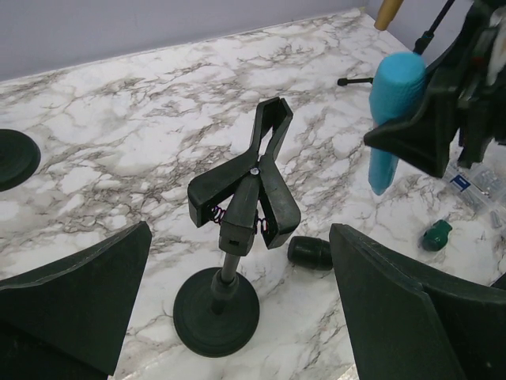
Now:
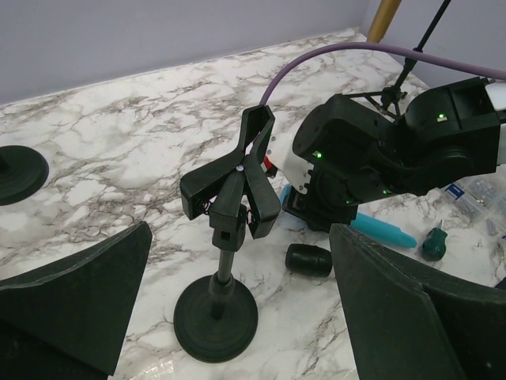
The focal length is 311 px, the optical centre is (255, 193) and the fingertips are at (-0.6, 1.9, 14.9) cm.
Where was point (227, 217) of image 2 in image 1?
[241, 228]
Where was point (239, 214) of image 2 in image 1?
[254, 224]
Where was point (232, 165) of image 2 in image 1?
[246, 168]
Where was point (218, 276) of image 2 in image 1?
[222, 276]
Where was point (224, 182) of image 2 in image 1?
[237, 187]
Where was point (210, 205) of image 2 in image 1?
[221, 213]
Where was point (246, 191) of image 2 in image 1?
[261, 197]
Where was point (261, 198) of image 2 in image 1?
[279, 206]
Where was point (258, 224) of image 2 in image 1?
[276, 235]
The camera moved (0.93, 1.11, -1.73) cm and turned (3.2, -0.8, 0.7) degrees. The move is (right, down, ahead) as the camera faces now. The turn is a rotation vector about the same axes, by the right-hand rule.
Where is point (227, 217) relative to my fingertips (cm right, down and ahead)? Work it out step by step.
In image 1: (241, 228)
Lens distortion: small
Corrected for the turn = (241, 228) rotated by (-3.2, 0.8, -0.7) degrees = (246, 246)
Parallax in y = 246 - 217 = 29 px
Pixels from centre = 246 - 193 = 53 px
Depth = (focal length * move down - pixels from centre * move ahead) / parallax = (311 * 1.11 - 53 * (-1.73)) / 29 = (345.21 - (-91.69)) / 29 = 436.9 / 29 = 15.1 cm
Right of the camera = (x - centre x) * depth / focal length = (227 - 255) * 15.1 / 311 = -1.4 cm
Down from the camera = (y - centre y) * depth / focal length = (217 - 193) * 15.1 / 311 = 1.2 cm
From the fingertips = (right, down, depth) - fingertips = (-1.4, 1.2, 15.1) - (-0.6, 1.9, 14.9) = (-0.8, -0.7, 0.2) cm
Would closing now pinch that exact spot? maybe
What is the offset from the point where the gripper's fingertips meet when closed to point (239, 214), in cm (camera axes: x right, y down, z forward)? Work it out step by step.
In image 1: (254, 224)
Lens distortion: small
Corrected for the turn = (254, 224) rotated by (-3.2, 0.8, -0.7) degrees = (259, 242)
Parallax in y = 242 - 214 = 28 px
Pixels from centre = 242 - 193 = 49 px
Depth = (focal length * move down - pixels from centre * move ahead) / parallax = (311 * 1.11 - 49 * (-1.73)) / 28 = (345.21 - (-84.77)) / 28 = 429.98 / 28 = 15.4 cm
Right of the camera = (x - centre x) * depth / focal length = (239 - 255) * 15.4 / 311 = -0.8 cm
Down from the camera = (y - centre y) * depth / focal length = (214 - 193) * 15.4 / 311 = 1.0 cm
From the fingertips = (right, down, depth) - fingertips = (-0.8, 1.0, 15.4) - (-0.6, 1.9, 14.9) = (-0.2, -0.9, 0.5) cm
Would closing now pinch that exact spot? maybe
